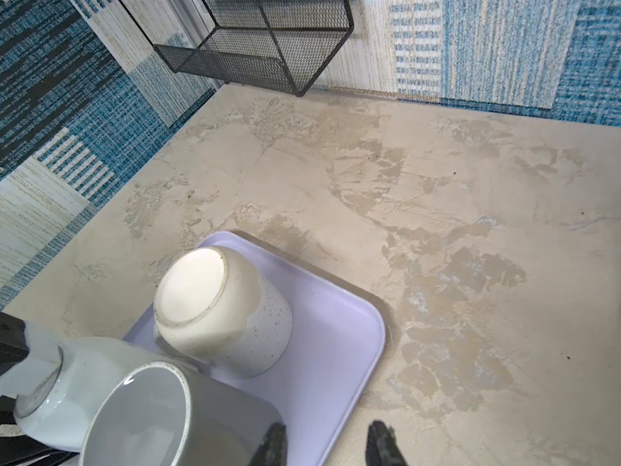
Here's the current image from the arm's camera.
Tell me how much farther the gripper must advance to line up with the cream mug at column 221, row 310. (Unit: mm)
128 mm
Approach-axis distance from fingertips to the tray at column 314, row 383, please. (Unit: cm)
13.8 cm
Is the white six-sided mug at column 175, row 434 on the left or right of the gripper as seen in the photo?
left
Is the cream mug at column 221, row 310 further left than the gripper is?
yes
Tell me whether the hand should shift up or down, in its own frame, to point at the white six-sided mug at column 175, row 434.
down
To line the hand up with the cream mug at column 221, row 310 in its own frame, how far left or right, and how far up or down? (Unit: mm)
left by 73 mm and down by 42 mm
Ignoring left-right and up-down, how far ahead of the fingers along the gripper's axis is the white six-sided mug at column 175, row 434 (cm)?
5.0 cm
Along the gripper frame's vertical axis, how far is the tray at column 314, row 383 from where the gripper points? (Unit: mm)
down by 121 mm
